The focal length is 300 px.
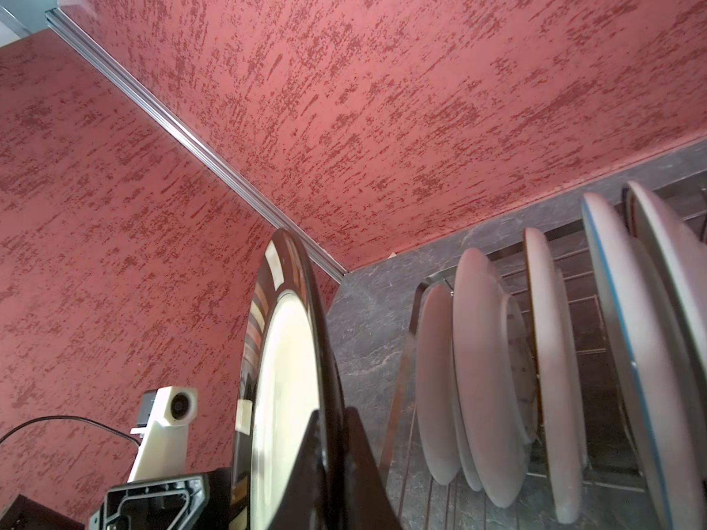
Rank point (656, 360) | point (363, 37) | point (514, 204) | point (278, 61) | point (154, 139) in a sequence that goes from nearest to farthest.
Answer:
point (656, 360) < point (363, 37) < point (278, 61) < point (514, 204) < point (154, 139)

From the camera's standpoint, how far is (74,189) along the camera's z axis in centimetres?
59.7

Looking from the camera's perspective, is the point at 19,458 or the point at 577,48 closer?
the point at 577,48

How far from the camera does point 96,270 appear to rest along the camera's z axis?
0.59 meters

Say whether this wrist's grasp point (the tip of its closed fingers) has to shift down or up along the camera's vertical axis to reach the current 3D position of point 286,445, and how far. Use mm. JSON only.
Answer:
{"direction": "down", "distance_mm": 44}

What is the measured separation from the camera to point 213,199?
2.581 ft

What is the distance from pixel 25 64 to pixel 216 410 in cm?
83.9

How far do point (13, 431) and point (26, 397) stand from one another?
2.03 inches

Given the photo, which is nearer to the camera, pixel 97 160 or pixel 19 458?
pixel 19 458

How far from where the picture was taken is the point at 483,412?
0.21 m

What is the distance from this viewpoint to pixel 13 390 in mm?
486

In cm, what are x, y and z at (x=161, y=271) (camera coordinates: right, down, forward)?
(-45.9, 1.5, 67.2)

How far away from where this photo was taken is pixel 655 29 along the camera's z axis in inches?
14.01

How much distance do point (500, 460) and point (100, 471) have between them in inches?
28.09

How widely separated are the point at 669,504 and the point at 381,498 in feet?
0.55

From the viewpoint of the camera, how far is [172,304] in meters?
0.67

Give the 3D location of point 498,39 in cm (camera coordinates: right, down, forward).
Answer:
(18.9, -27.9, 40.4)

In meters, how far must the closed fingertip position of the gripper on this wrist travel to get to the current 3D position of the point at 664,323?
0.16

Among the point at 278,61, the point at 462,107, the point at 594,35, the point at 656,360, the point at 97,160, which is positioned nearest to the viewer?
the point at 656,360

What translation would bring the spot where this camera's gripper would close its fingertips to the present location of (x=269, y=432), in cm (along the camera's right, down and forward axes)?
(-4.5, 5.1, 9.3)

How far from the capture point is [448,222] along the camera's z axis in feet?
2.22

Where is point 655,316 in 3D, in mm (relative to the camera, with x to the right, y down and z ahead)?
(133, 21, 145)

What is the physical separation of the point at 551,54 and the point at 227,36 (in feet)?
1.71

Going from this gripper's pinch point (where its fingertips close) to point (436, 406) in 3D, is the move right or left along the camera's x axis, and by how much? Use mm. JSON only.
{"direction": "right", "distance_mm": 77}

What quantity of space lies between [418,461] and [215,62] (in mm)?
742

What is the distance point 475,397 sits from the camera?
0.21 meters

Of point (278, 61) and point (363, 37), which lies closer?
point (363, 37)
